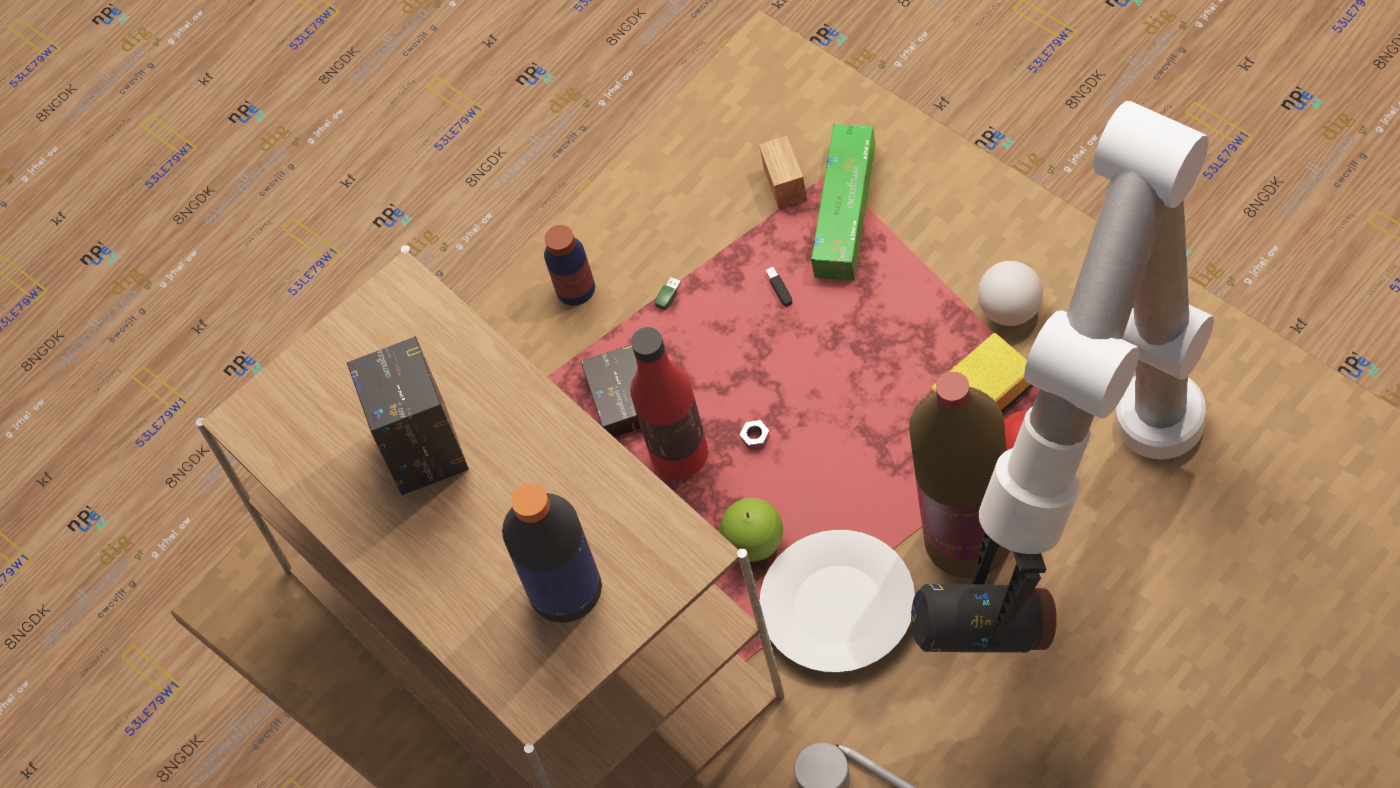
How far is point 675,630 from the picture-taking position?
2611mm

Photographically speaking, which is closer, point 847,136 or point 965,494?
point 965,494

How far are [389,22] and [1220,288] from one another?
1.24 meters

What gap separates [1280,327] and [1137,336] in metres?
1.00

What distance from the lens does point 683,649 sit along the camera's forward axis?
2600 mm

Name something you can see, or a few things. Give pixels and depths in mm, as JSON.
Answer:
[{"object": "nut", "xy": [754, 428], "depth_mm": 2881}, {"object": "jar", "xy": [976, 617], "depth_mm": 2547}]

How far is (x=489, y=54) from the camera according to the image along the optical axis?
3.97 m

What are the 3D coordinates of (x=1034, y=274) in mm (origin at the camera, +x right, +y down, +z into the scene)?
(341, -122, 2875)

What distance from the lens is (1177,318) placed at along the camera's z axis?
8.542 ft

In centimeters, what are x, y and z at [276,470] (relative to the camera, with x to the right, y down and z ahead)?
(-38.5, 7.0, 256.6)

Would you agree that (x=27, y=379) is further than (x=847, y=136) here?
Yes

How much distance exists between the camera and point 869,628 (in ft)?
9.06

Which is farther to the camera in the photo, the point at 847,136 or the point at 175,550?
the point at 175,550

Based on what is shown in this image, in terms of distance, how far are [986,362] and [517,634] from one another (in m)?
0.65

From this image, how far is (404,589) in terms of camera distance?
249.0cm

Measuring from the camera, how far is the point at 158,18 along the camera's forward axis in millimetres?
4077

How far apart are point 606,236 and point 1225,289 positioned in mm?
986

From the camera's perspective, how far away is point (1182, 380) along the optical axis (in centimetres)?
272.2
